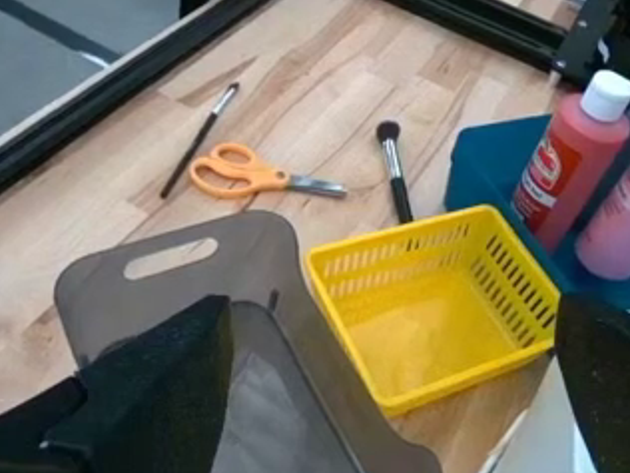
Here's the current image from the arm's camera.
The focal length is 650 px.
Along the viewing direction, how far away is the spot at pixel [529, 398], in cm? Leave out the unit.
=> 43.3
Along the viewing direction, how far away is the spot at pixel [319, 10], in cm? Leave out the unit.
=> 70.5
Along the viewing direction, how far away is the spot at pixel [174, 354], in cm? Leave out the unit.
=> 8.1
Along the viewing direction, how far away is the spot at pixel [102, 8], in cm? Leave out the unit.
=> 216.1
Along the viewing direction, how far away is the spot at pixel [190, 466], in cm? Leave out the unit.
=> 8.6
